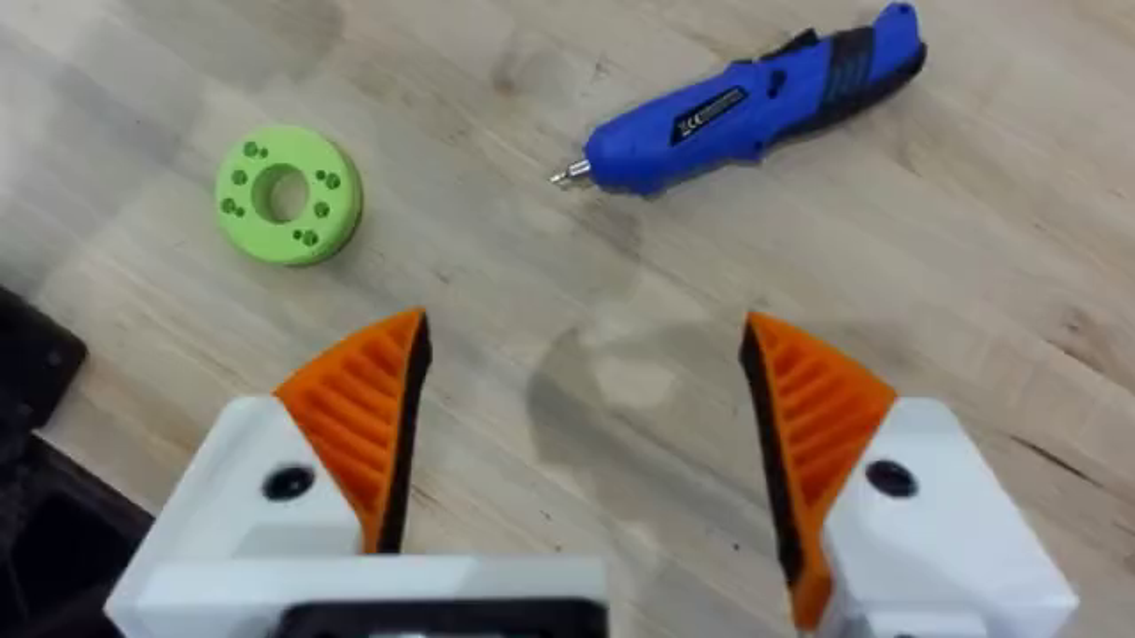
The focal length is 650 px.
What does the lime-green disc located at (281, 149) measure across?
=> about 3.6 inches
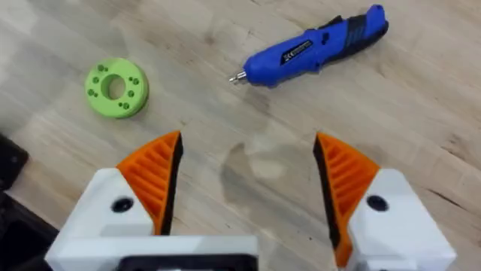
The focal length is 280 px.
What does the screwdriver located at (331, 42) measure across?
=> about 2.1 inches
